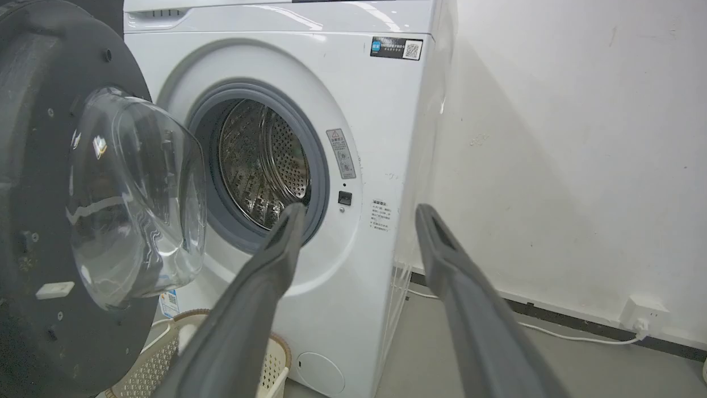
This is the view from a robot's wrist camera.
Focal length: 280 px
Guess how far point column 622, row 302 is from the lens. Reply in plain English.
The range from the camera to point column 622, row 302 is 806 millimetres.
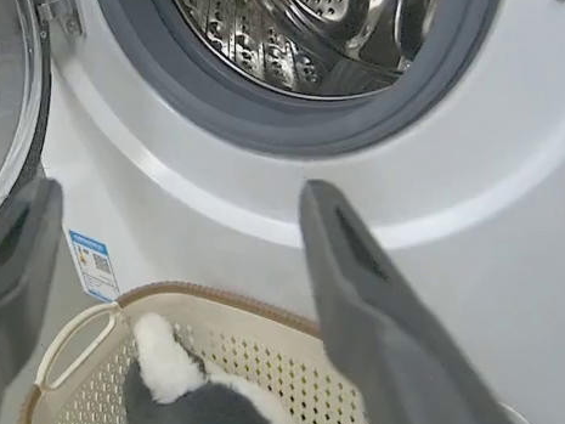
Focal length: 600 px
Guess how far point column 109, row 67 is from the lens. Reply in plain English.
The range from the camera to point column 109, row 67 is 553 millimetres.
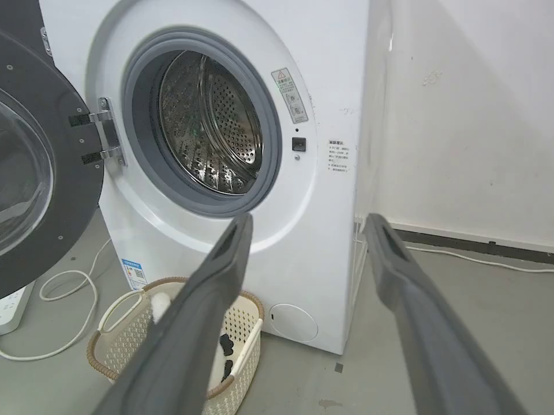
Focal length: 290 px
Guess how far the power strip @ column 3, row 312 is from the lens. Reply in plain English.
The range from the camera to the power strip @ column 3, row 312 is 790 millimetres.
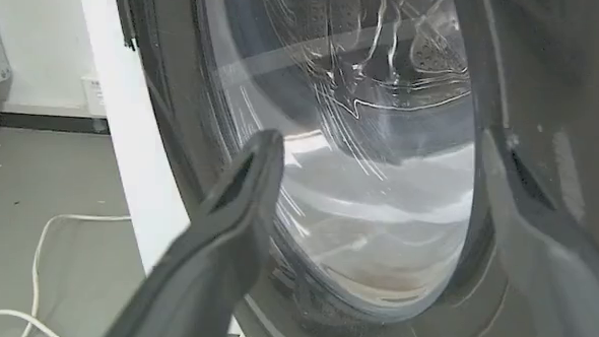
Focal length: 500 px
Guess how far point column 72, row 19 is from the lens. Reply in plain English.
The range from the camera to point column 72, row 19 is 1135 millimetres.
